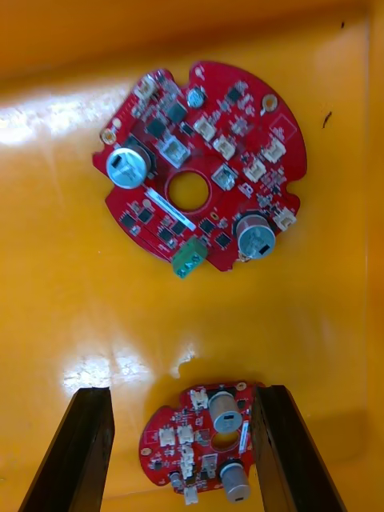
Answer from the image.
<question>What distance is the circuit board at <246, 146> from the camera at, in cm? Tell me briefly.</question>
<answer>The z-distance from the camera to the circuit board at <246, 146> is 13.4 cm.</answer>
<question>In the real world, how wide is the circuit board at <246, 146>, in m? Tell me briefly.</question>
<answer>The circuit board at <246, 146> is approximately 0.089 m in width.</answer>
